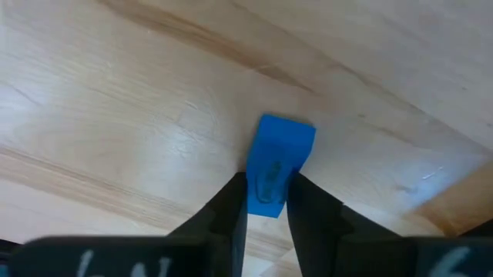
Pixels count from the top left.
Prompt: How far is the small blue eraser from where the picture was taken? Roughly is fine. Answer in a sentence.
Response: Measured from the camera, the small blue eraser is 4 in away.

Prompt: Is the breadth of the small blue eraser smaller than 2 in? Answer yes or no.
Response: Yes

